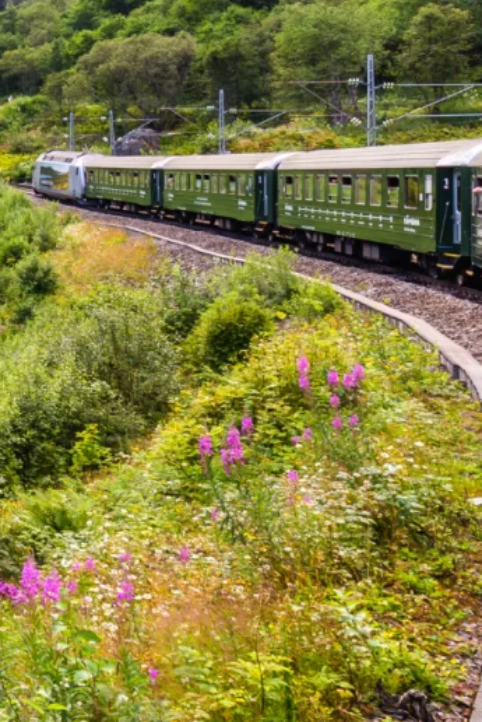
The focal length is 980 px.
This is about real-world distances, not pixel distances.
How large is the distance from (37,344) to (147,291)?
2.25 m

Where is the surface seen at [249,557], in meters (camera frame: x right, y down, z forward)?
(0.05, 1.24, 6.41)

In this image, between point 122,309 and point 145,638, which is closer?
point 145,638

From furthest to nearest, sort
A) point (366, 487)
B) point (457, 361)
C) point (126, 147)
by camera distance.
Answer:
point (126, 147)
point (457, 361)
point (366, 487)

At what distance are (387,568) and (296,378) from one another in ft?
13.4

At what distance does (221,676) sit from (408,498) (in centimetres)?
245

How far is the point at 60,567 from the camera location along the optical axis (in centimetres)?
762

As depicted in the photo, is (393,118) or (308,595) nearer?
(308,595)

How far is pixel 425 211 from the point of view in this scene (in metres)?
20.8

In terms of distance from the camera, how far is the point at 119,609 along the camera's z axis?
19.4ft

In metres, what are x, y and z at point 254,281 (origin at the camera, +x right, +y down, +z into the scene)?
(0.23, -1.33, 16.47)

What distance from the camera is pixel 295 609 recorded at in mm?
5572

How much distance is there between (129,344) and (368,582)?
28.1 ft

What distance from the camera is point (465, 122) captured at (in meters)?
54.2

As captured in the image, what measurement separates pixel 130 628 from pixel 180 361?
9.20m

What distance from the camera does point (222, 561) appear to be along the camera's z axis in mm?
6514

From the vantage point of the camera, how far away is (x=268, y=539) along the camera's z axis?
652 cm

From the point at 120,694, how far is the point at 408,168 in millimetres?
18443

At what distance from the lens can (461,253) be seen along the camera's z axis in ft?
65.5

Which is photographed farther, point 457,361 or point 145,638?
point 457,361

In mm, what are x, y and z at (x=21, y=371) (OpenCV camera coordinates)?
(-3247, 155, 14412)

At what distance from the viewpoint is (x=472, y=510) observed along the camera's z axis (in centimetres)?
722

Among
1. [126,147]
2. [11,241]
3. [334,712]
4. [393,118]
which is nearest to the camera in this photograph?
[334,712]
